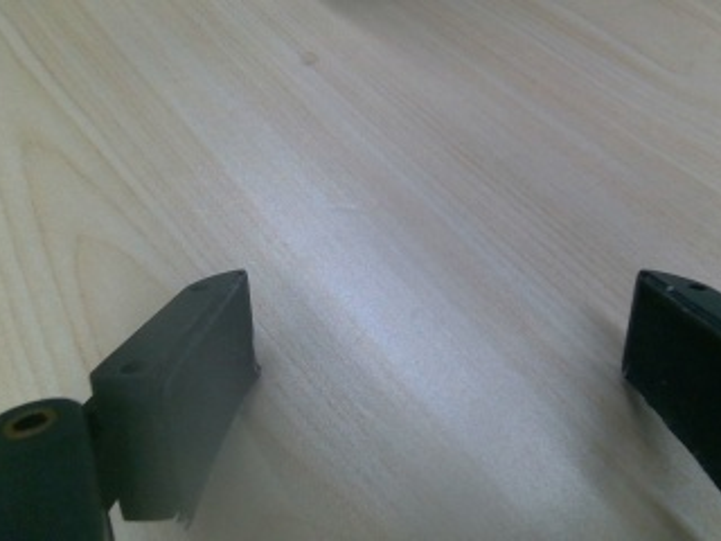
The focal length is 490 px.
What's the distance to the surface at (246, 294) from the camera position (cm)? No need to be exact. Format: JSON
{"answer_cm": 9}
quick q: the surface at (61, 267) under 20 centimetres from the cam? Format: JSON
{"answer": true}
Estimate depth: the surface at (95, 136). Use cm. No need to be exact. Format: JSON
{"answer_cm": 14}
